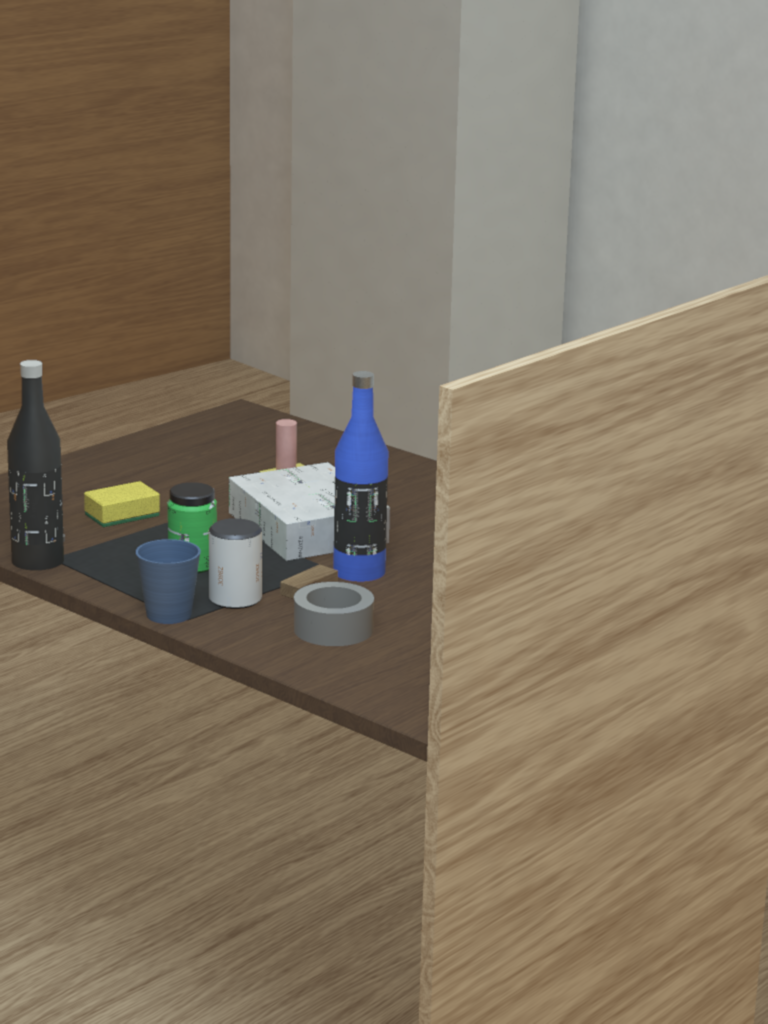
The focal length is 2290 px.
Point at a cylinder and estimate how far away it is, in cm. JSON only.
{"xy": [286, 444], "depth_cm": 358.7}
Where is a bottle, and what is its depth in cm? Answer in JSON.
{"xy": [35, 479], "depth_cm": 325.9}
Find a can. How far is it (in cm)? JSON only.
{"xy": [235, 563], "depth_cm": 316.7}
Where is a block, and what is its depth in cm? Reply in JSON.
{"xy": [307, 579], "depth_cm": 325.2}
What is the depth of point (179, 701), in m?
4.934
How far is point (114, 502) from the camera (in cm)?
347.5
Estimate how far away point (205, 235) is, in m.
7.029
